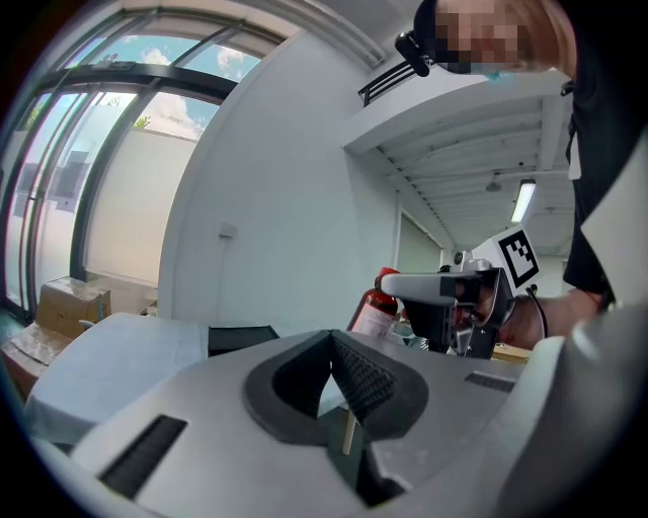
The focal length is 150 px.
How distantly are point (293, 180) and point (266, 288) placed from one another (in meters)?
0.86

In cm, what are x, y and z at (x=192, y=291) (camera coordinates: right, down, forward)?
(-81.7, 21.1, 75.3)

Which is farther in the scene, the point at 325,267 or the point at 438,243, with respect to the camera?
the point at 438,243

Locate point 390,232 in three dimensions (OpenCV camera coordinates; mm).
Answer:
(886, -350, 1994)

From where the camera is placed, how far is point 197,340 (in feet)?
1.48

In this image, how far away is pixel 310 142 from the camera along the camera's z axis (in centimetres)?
119.3

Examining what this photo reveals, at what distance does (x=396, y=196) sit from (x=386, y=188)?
294 mm

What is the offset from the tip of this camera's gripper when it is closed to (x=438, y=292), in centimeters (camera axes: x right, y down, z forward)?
(10.4, -1.8, 2.0)

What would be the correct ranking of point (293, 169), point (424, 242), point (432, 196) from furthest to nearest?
1. point (424, 242)
2. point (432, 196)
3. point (293, 169)

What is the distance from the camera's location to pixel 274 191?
104.7cm

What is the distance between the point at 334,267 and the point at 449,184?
222.0 centimetres

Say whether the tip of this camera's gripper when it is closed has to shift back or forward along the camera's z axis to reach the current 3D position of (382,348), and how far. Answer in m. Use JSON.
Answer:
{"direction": "back", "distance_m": 0.031}

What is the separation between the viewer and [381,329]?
0.526ft

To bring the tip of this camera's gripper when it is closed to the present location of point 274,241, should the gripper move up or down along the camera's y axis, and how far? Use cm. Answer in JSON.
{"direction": "up", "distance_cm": 17.2}

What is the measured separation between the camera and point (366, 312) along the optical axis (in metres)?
0.17

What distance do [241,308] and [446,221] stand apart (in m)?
4.19

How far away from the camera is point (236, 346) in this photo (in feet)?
1.33

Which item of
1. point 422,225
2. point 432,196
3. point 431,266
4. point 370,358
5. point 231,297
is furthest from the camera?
point 431,266

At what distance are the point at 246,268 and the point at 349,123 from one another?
178.4 cm

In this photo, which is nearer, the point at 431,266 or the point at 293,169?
the point at 293,169

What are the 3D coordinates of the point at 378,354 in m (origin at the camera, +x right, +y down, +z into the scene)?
(0.028, 0.052, 0.072)

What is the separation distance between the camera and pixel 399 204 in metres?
2.09

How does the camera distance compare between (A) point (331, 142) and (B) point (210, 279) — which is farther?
(A) point (331, 142)

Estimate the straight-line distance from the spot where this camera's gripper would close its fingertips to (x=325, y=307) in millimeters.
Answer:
1325

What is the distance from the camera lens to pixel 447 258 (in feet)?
13.94

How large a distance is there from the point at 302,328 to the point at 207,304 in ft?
2.06

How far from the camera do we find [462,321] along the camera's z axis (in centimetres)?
14.7
